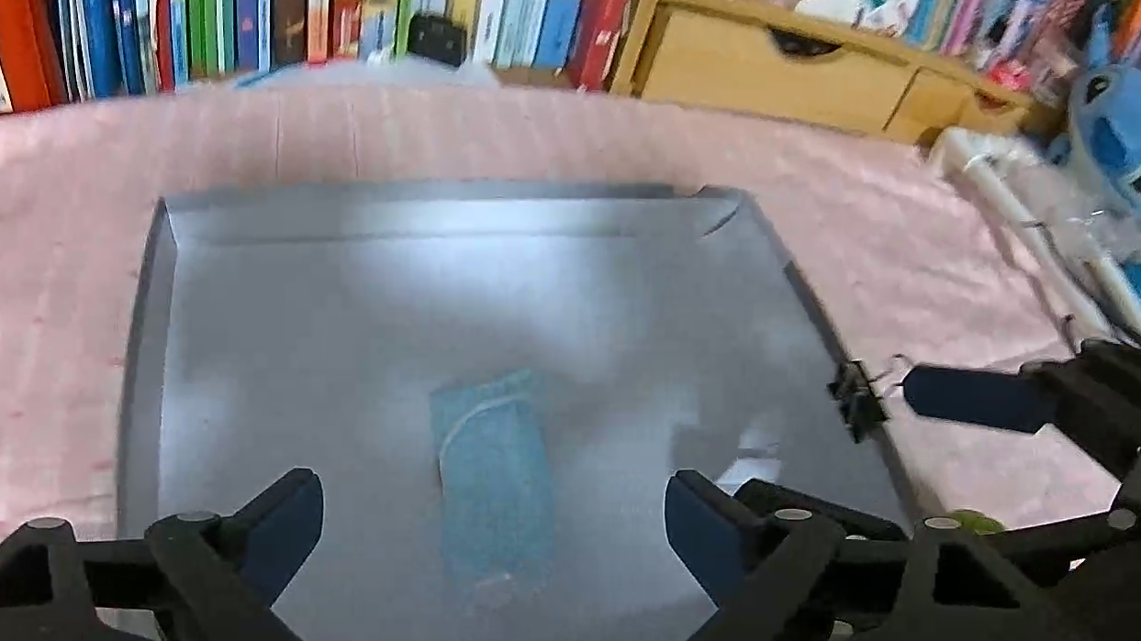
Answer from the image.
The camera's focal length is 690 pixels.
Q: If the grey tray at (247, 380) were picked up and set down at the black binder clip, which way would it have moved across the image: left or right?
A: Right
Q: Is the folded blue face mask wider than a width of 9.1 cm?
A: Nope
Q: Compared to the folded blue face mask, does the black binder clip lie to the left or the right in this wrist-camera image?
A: Right
